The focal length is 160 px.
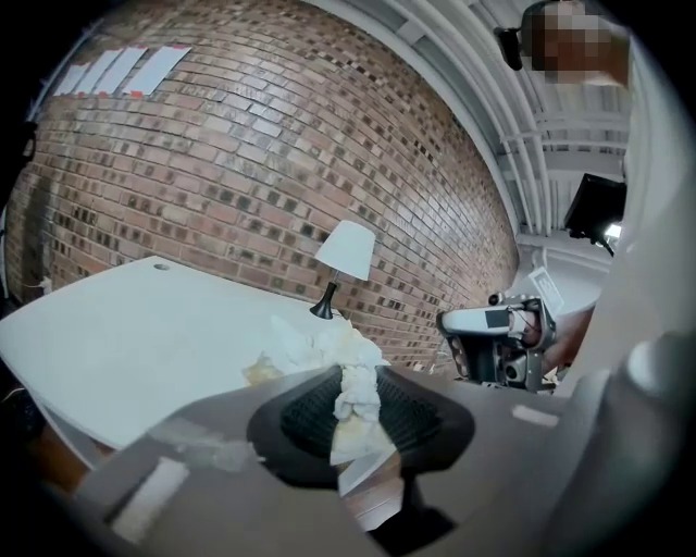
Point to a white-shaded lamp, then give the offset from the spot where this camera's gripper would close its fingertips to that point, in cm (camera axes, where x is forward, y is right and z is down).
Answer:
[345, 257], offset (41.9, -3.2, -13.9)

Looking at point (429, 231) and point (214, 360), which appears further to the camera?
point (429, 231)

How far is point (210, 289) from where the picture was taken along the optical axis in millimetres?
409

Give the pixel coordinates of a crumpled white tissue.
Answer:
[350, 376]

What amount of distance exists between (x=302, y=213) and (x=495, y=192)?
1.917 m

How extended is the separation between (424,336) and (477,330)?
47.82 inches

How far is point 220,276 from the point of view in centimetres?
52.6

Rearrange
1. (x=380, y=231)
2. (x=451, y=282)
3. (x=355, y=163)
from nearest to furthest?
1. (x=355, y=163)
2. (x=380, y=231)
3. (x=451, y=282)

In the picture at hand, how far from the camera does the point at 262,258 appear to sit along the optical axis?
1.917 feet

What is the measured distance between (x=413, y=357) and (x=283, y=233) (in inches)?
50.03

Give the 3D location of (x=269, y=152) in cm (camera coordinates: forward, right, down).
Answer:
(47.9, -31.2, -49.0)

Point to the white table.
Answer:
(129,337)

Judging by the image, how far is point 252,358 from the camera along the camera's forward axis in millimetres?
262

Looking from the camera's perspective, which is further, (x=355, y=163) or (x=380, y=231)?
(x=380, y=231)

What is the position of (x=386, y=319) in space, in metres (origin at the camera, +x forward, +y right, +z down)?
(0.963, 0.203, 0.214)

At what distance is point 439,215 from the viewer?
0.946 metres

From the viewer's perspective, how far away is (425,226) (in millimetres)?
911

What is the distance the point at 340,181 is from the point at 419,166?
1.659 feet

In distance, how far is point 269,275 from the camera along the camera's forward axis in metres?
0.612

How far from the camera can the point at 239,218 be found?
0.507 meters
